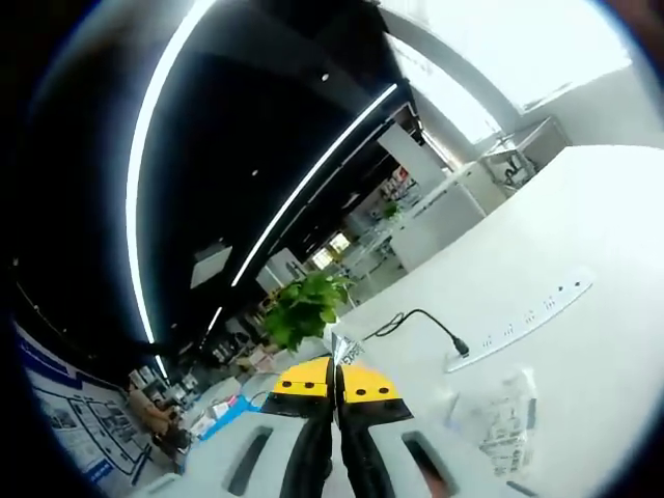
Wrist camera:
[request] depth of the surface at (420, 182)
[1] 3.11 m [2] 4.64 m [3] 6.92 m
[reply] [2]
[request] How much distance separates the camera from the surface at (430, 297)?
[1] 0.41 m [2] 0.60 m
[reply] [2]
[request] Which is farther out, the surface at (411, 80) or the surface at (411, 380)?
[1] the surface at (411, 80) [2] the surface at (411, 380)
[reply] [1]
